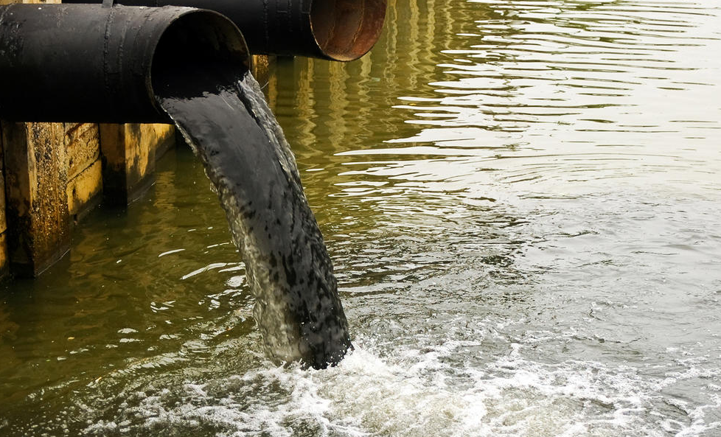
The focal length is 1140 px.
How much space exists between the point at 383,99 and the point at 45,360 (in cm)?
653

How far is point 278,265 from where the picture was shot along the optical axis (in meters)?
5.71

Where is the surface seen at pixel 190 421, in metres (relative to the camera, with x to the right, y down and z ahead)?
(-0.78, 0.93, 5.19)

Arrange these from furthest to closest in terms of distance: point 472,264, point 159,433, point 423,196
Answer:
1. point 423,196
2. point 472,264
3. point 159,433

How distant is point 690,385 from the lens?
18.7ft

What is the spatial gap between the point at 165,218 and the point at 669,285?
3.46m

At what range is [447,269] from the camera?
23.5ft

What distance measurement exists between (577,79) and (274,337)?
7490 millimetres

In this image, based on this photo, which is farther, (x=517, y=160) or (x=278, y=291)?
(x=517, y=160)

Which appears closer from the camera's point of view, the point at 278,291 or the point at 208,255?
the point at 278,291

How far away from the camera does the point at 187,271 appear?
7066 millimetres

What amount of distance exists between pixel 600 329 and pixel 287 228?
1864 mm

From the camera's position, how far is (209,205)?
8.35 meters

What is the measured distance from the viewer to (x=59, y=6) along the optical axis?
5663 mm

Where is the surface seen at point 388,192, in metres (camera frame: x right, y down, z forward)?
(0.22, -0.20, 8.72)

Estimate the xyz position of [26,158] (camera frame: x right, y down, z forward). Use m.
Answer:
(-1.93, -0.35, 6.54)

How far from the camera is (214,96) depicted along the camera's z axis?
18.7ft

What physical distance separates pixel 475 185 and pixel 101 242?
9.82 feet

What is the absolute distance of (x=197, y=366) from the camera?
227 inches

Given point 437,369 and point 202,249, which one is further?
point 202,249

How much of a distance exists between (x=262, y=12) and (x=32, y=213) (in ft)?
5.94

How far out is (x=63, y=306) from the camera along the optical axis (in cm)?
648

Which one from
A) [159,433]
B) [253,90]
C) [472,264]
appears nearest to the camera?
[159,433]
